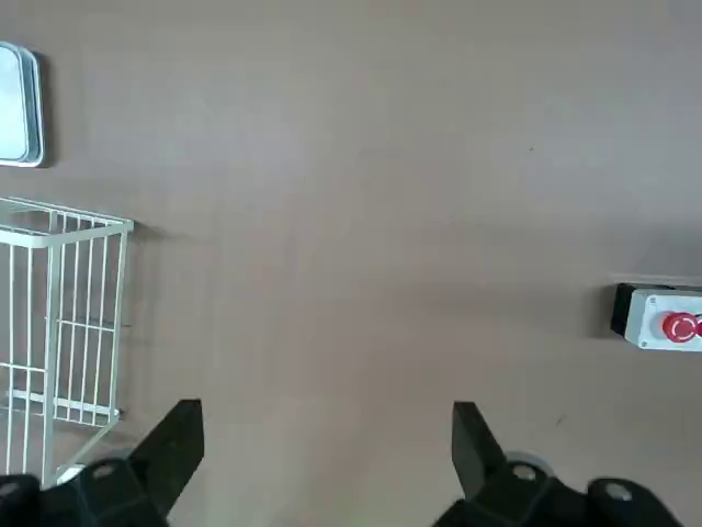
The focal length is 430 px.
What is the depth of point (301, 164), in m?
0.568
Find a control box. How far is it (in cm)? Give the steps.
Location: (656, 317)
Edges: (655, 348), (659, 286)
Span in the image = sqrt((659 - 655)^2 + (348 - 286)^2) = 62 px
Physical span ≈ 8.0 cm
Depth = focal length * physical span / span in the image = 430 * 8.0 / 62 = 55.5 cm
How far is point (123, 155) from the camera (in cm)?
57.4
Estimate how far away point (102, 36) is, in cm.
54.5
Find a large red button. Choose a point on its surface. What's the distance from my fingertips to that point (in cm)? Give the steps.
Where the fingertips would meet: pixel (330, 407), depth ≈ 15.6 cm
Large red button: pixel (678, 324), depth ≈ 51.4 cm
Ahead = object depth - fingertip depth = 51.4 - 15.6 = 35.8 cm
Right of the fingertips ≈ 40.6 cm
Down from the fingertips ≈ 1.6 cm
Distance = sqrt(ahead^2 + right^2 + down^2) = sqrt(35.8^2 + 40.6^2 + 1.6^2) = 54.2 cm
